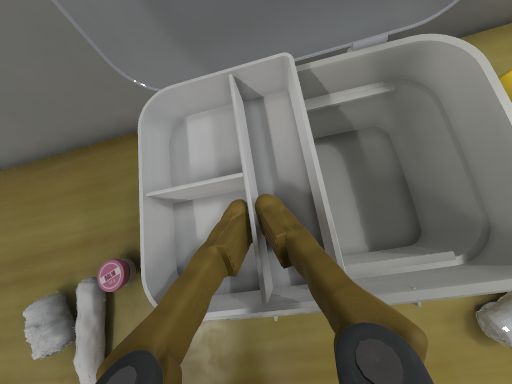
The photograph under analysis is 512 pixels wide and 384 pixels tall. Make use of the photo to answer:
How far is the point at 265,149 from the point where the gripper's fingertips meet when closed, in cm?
5.3

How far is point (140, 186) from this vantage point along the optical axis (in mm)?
131

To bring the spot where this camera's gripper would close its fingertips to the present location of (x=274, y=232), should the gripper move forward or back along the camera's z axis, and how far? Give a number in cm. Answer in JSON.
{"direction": "back", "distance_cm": 3.9}

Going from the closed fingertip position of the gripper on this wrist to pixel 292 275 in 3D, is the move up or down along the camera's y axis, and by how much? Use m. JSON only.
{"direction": "down", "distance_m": 0.041}

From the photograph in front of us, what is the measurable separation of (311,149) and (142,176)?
11.0 cm

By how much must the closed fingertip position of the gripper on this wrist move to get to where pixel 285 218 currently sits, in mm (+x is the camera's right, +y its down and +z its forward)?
(15, -1, -30)

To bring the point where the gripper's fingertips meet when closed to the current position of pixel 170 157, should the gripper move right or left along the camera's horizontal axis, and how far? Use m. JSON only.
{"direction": "left", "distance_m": 0.073}

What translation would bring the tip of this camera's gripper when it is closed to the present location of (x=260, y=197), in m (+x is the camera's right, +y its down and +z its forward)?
(0.002, -0.012, -0.014)

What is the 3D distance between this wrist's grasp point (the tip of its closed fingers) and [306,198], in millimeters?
38

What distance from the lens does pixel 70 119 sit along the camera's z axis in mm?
266

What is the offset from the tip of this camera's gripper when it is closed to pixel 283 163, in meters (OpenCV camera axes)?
(0.021, -0.037, 0.017)

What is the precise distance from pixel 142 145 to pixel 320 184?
12.1 cm

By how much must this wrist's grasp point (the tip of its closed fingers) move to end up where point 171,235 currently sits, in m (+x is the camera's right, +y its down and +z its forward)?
(-0.064, 0.018, 0.016)

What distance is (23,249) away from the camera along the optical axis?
30.5 centimetres

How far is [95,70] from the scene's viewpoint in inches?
8.16

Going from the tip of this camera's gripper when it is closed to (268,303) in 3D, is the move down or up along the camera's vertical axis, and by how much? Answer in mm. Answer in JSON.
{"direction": "down", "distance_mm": 44}

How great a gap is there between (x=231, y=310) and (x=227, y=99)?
14.9cm

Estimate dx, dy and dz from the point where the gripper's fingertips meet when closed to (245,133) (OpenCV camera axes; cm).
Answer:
(-0.8, -5.8, 1.1)

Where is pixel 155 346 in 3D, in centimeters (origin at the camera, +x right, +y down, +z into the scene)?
(-3.2, 4.9, 6.3)

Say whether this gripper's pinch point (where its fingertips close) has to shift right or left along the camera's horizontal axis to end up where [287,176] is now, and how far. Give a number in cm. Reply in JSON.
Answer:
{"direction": "right", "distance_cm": 2.3}
